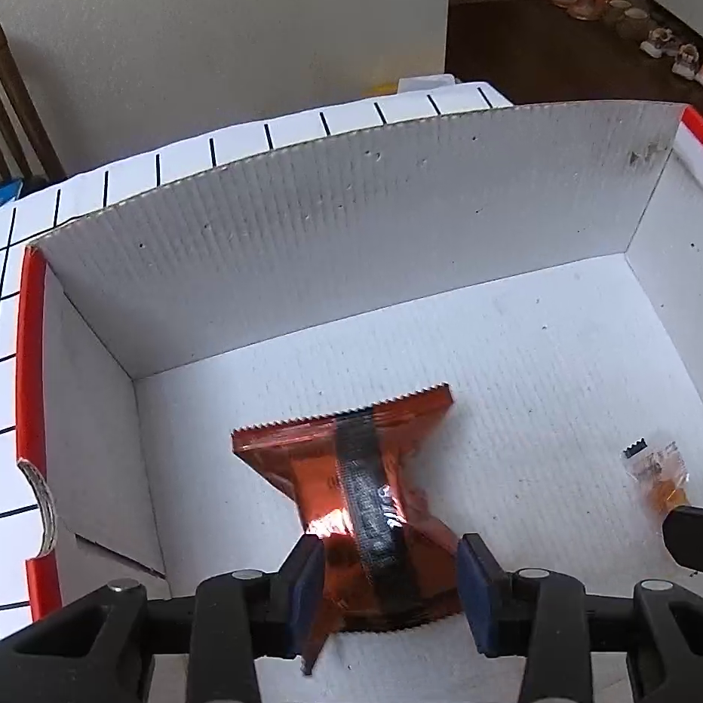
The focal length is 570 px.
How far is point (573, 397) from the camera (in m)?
0.258
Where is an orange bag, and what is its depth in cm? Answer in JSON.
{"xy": [390, 558], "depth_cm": 18.0}
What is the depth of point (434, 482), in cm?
24.0
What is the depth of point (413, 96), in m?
0.353
